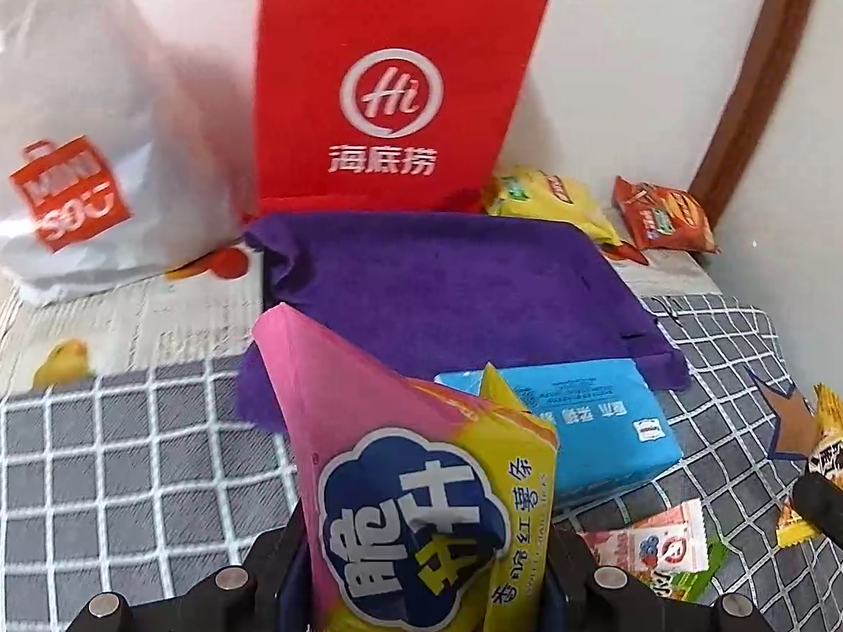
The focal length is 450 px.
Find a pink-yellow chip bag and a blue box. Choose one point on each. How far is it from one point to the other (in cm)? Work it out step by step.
Pink-yellow chip bag: at (425, 485), depth ~ 7.4 cm
Blue box: at (614, 433), depth ~ 25.3 cm
Offset across the image ~ 12.0 cm
Depth offset = 25.3 - 7.4 = 17.9 cm
Total distance = sqrt(offset across the image**2 + depth offset**2) = sqrt(12.0**2 + 17.9**2) = 21.6 cm
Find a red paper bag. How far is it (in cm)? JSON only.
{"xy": [389, 83], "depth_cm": 30.5}
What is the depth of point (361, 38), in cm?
26.8
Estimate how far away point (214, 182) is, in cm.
33.4
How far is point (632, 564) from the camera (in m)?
0.196
